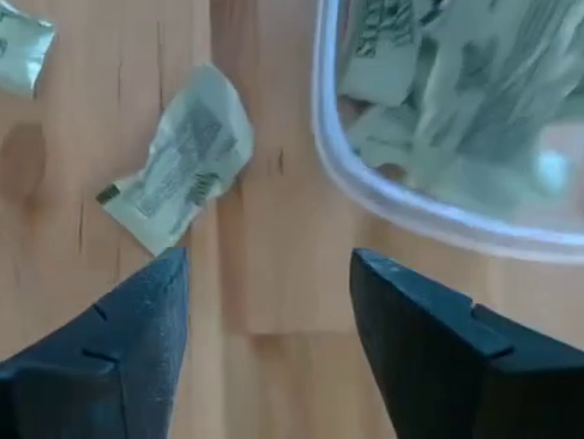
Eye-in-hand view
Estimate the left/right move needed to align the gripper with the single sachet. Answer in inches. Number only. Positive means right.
-1.1

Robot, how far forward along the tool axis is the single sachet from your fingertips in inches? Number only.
1.9

